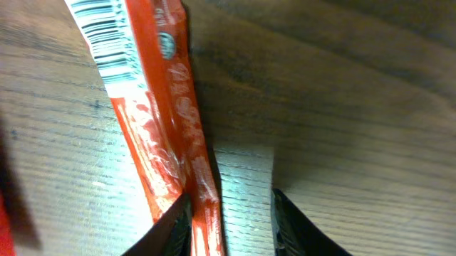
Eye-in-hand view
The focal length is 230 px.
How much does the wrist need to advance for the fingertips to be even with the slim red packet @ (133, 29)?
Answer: 0.7 centimetres from the fingertips.
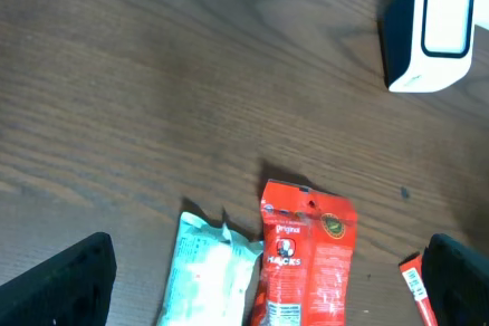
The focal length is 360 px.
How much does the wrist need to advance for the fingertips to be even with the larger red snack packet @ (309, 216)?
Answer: 20.8 centimetres from the fingertips.
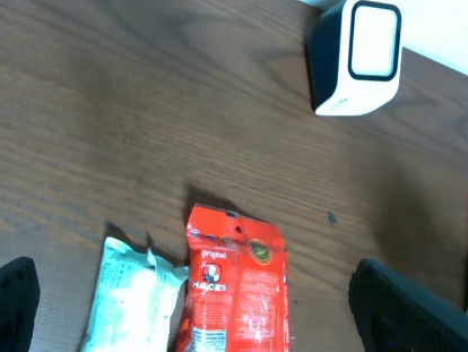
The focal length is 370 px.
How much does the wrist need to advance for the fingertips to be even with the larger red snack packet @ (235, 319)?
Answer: 16.0 centimetres from the fingertips.
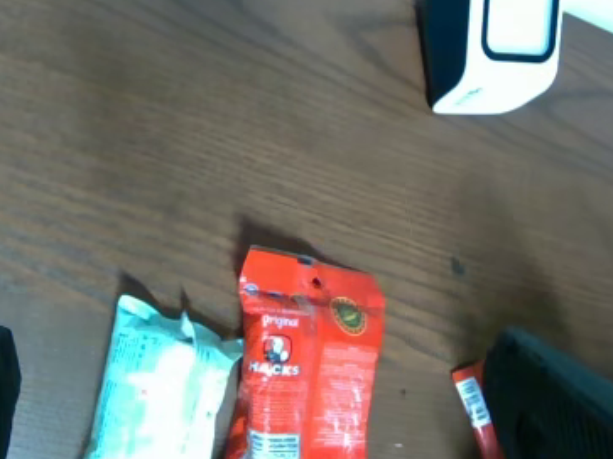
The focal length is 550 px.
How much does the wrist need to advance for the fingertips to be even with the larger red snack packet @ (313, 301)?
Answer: 20.8 centimetres from the fingertips.
